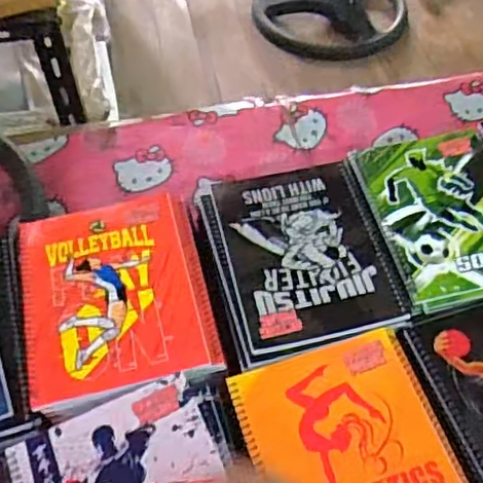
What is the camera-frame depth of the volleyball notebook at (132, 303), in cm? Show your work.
Edges: (22, 330), (205, 283)
True size parallel to the image plane: about 17.4 cm
Apparent size = sqrt((205 - 22)^2 + (330 - 283)^2) = 189 px
Focal length: about 630 px
Distance = focal length * true size / apparent size = 630 * 17.4 / 189 = 58.0 cm
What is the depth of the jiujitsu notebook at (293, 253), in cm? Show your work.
Edges: (214, 308), (389, 255)
True size parallel to the image plane: about 17.7 cm
Apparent size = sqrt((389 - 214)^2 + (308 - 255)^2) = 183 px
Distance = focal length * true size / apparent size = 630 * 17.7 / 183 = 60.9 cm
